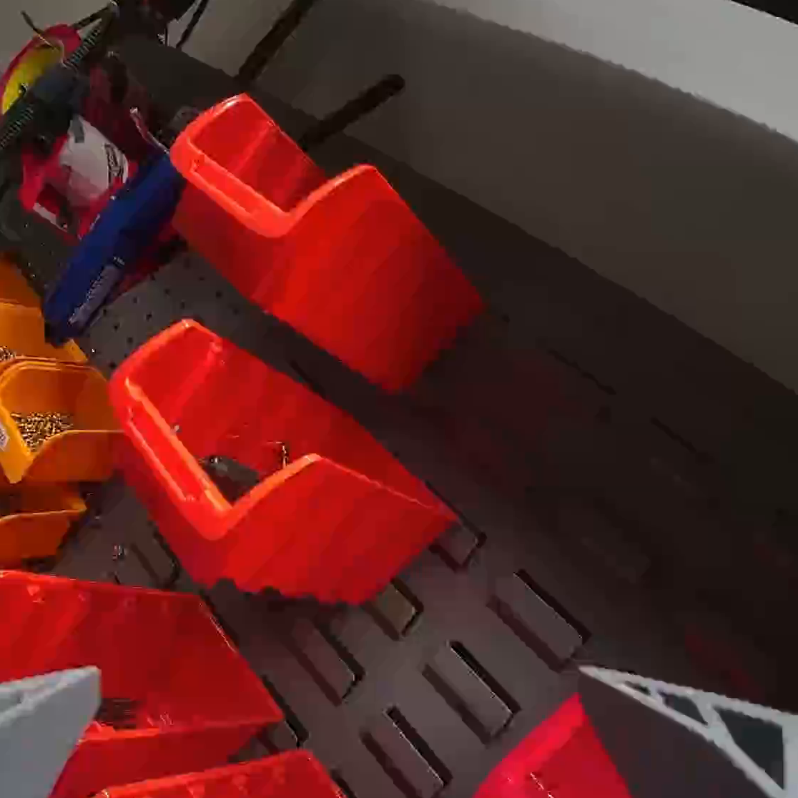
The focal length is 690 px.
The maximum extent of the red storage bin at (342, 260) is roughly 7 in.
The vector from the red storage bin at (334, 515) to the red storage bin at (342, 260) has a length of 4 in.
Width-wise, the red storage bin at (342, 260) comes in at 3 in.
